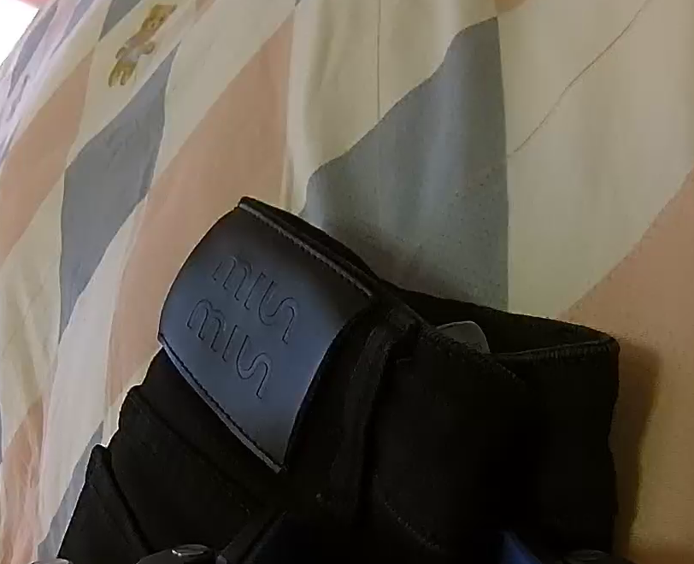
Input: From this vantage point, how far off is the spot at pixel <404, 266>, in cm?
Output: Approx. 21.7 centimetres
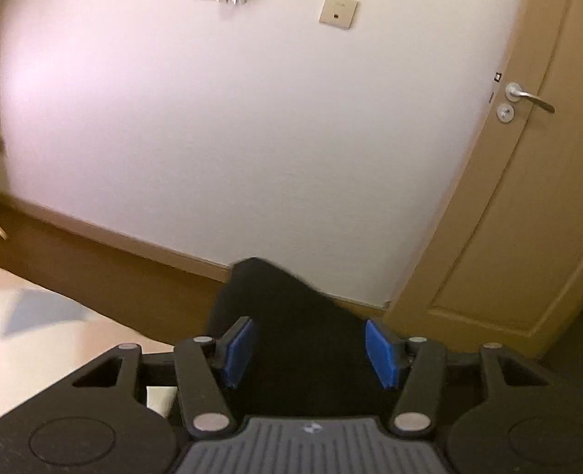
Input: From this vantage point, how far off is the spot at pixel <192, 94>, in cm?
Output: Approx. 95.1 centimetres
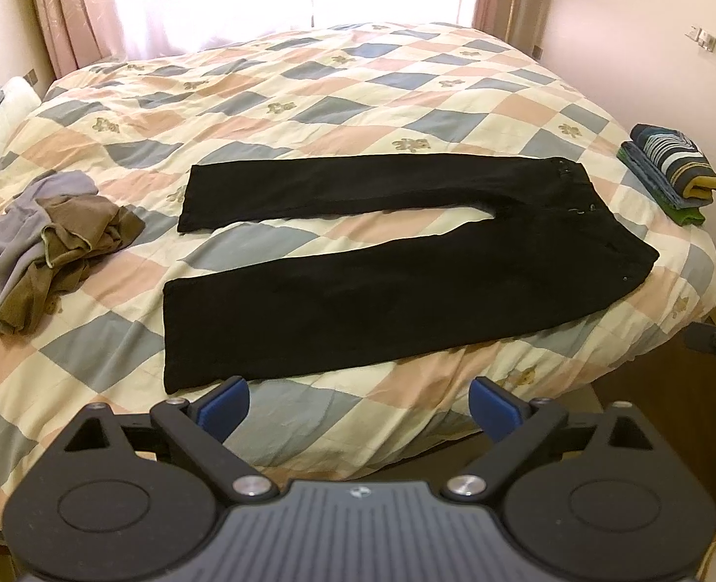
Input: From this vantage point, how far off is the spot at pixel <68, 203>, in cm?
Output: Approx. 46.3 centimetres
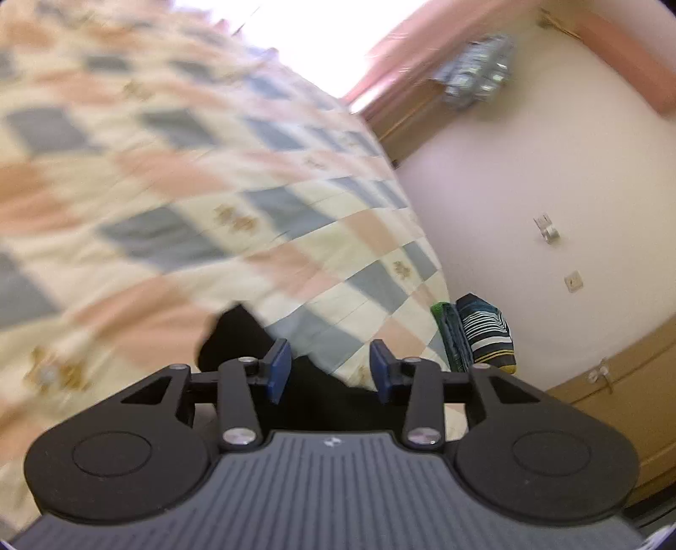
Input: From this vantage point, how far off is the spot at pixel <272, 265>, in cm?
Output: Approx. 52.1 centimetres
